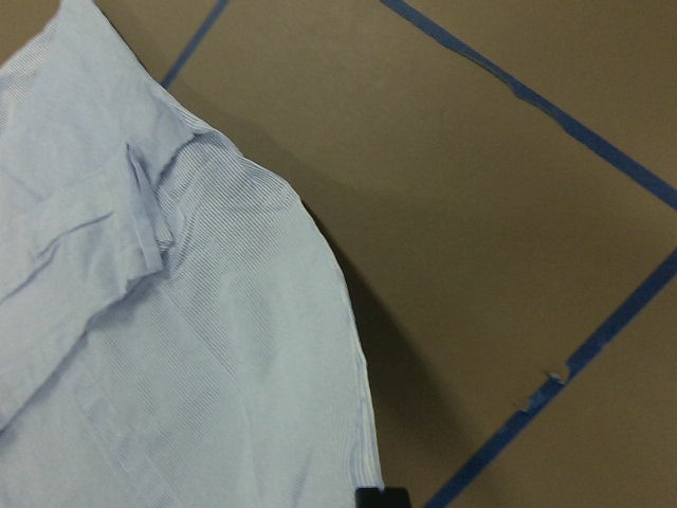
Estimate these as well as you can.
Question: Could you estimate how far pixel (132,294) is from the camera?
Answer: 41.6 centimeters from the camera.

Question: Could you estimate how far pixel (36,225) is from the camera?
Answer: 46.6 centimeters from the camera.

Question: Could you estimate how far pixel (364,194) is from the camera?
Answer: 36.7 centimeters from the camera.

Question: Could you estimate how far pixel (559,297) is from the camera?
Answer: 31.4 centimeters from the camera.

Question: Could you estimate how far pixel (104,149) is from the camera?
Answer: 44.8 centimeters from the camera.

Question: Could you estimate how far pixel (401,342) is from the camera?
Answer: 34.6 centimeters from the camera.

